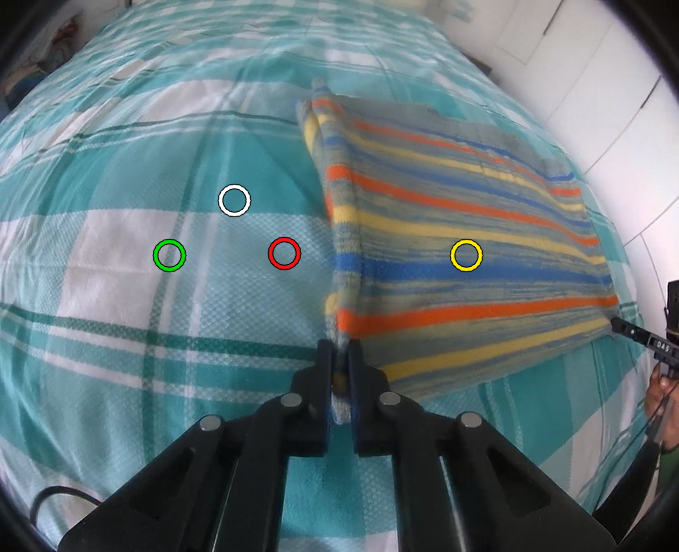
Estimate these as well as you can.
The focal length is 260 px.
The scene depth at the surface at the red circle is thirteen centimetres.
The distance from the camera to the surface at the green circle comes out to eleven centimetres.
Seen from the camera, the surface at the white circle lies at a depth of thirteen centimetres.
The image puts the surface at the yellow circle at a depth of fourteen centimetres.
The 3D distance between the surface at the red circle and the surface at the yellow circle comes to eleven centimetres.
